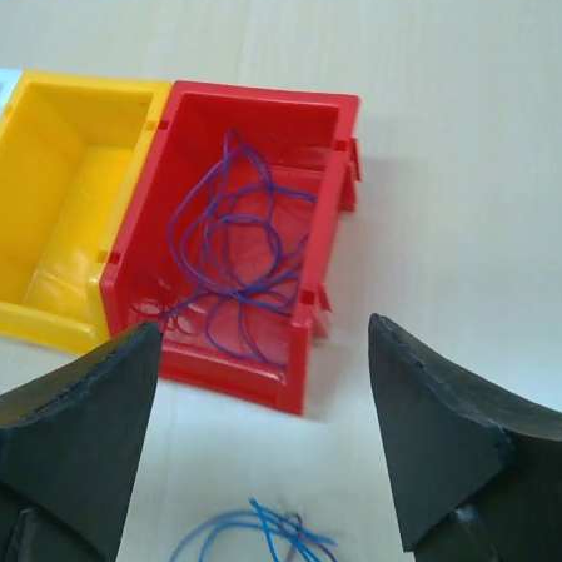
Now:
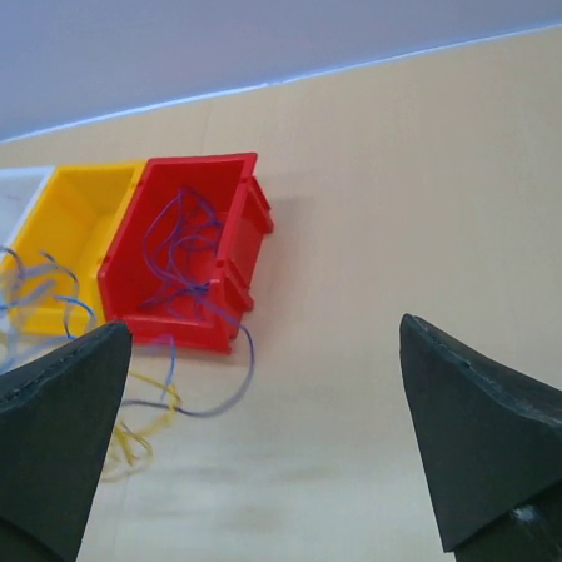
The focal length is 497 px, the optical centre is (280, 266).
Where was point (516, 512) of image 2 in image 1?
on the gripper
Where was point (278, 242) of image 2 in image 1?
[365, 227]
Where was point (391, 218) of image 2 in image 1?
[539, 214]
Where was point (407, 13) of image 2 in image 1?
out of view
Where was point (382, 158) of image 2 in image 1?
[524, 110]
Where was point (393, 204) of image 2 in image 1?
[543, 191]
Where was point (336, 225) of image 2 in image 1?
[453, 214]
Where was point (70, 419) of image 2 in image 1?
on the gripper
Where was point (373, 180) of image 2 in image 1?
[511, 147]
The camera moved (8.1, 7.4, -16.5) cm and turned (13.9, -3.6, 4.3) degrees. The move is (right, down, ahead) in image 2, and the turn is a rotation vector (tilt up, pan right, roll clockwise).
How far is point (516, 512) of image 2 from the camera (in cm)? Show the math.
In image 1: it moves with the camera, so can't triangulate
Depth ≈ 7.6 cm
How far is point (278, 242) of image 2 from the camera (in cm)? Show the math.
In image 1: (365, 227)
Lens distortion: small
Corrected for the turn = (365, 227) rotated by (-13.9, 3.6, -4.3) degrees = (400, 341)
Shift in x = 400 − 278 = 122 px
Pixels from centre = 400 − 280 = 120 px
Depth = (focal length × move right − pixels from centre × move ahead) / shift = (497 × 8.1 − 120 × (-16.5)) / 122 = (4025.7 − (-1980)) / 122 = 6005.7 / 122 = 49.2 cm
